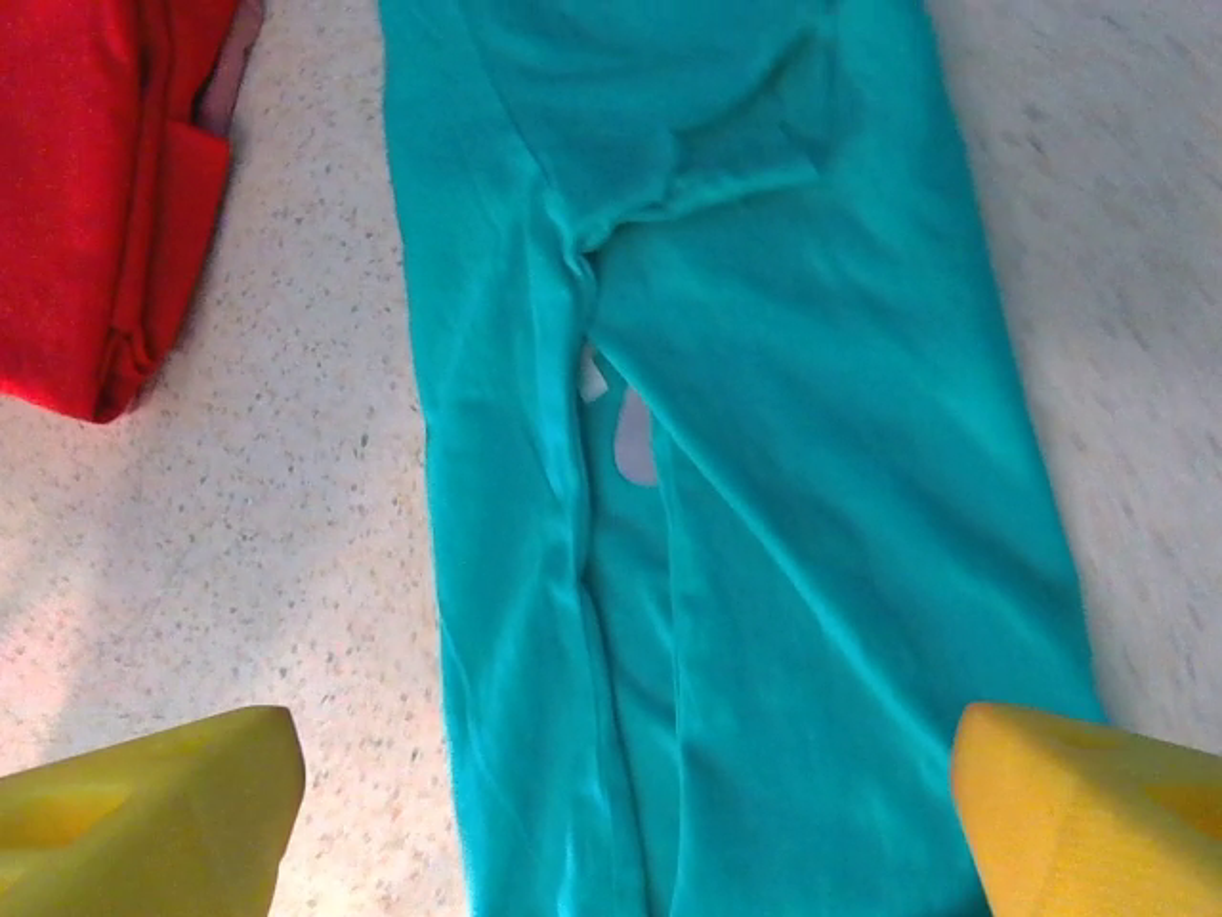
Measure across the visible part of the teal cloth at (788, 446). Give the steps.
Real size ≈ 19.3 cm
Edge pixels: (427, 483), (1028, 423)
Apparent size = √((1028 − 427)² + (483 − 423)²) = 604 px
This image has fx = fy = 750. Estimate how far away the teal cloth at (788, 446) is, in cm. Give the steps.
Distance = focal length × real size / apparent size = 750 × 19.3 / 604 = 24.0 cm
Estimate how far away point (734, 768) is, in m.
0.23
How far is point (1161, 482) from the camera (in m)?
0.20
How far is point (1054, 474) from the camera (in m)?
0.21
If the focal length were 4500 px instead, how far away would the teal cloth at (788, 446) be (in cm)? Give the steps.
Distance = focal length × real size / apparent size = 4500 × 19.3 / 604 = 143.8 cm
